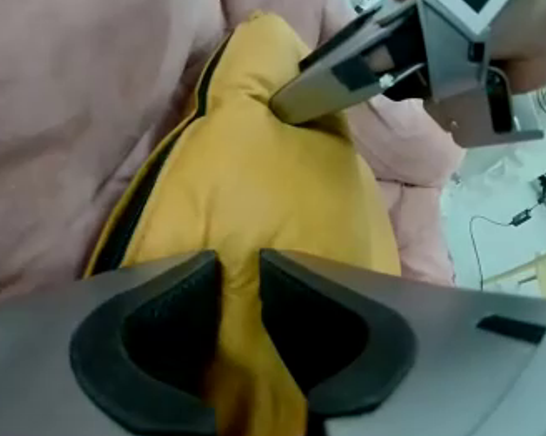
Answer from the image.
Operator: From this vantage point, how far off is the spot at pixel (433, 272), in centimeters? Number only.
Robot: 46.3
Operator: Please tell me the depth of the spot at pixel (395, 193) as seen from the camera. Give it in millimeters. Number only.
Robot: 493
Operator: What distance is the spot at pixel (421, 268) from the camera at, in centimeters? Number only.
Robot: 46.3
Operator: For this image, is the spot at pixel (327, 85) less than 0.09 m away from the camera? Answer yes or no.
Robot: No
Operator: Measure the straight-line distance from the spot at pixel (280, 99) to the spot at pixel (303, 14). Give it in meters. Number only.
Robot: 0.197
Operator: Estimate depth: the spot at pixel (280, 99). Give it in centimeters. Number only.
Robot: 16.3
